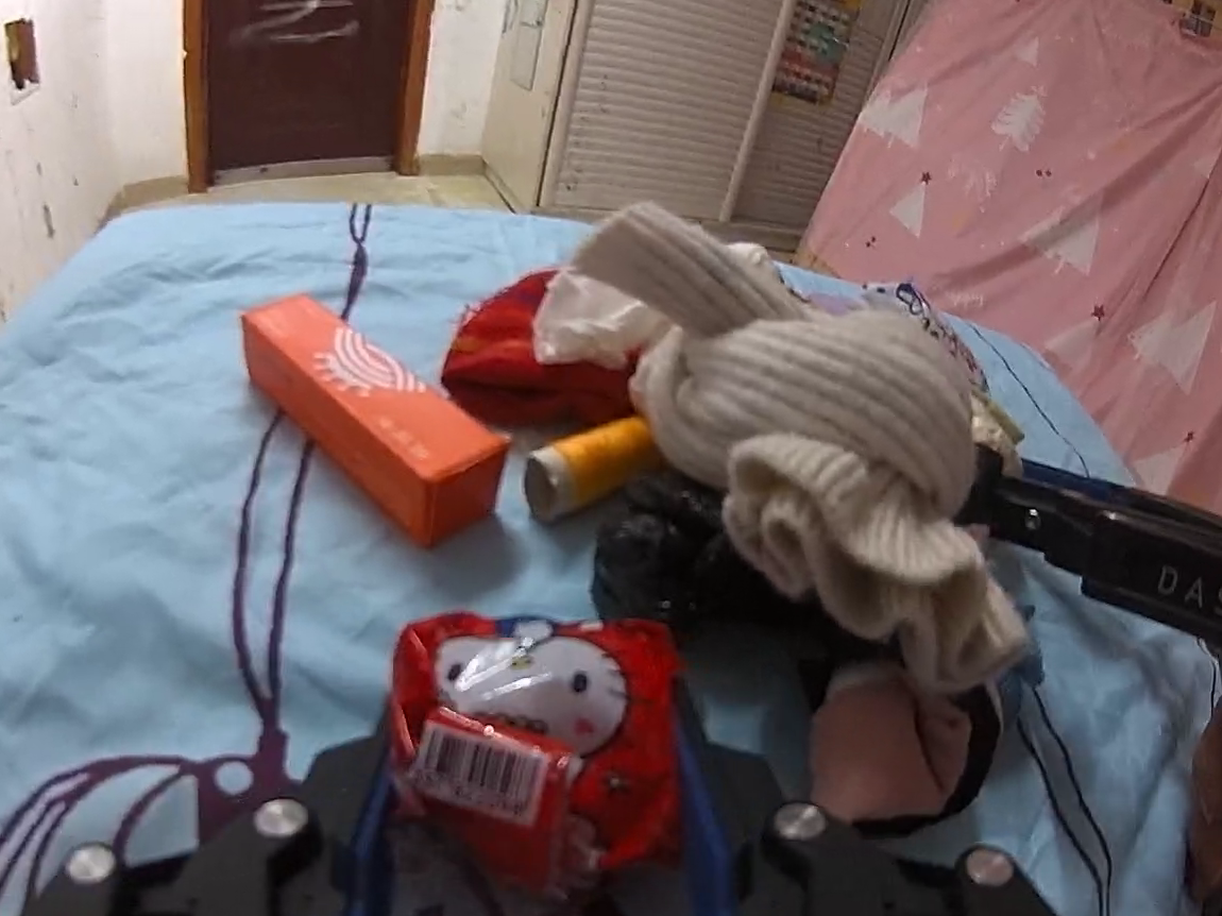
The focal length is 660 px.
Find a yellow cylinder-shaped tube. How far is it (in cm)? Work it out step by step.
Position in the image: (594, 469)
Endpoints: (573, 434), (602, 499)
Size in pixels = √((602 - 573)² + (499 - 434)²) = 71 px
Actual size ≈ 1.8 cm
Distance = focal length × actual size / size in pixels = 660 × 1.8 / 71 = 16.7 cm
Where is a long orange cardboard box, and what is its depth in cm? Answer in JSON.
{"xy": [371, 431], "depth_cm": 14.7}
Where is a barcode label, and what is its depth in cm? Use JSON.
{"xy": [478, 773], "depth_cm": 9.6}
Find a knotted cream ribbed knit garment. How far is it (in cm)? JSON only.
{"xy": [828, 437], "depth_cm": 11.1}
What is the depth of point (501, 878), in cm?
10.8
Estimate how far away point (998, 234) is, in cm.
116.8
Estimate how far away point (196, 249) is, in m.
0.232
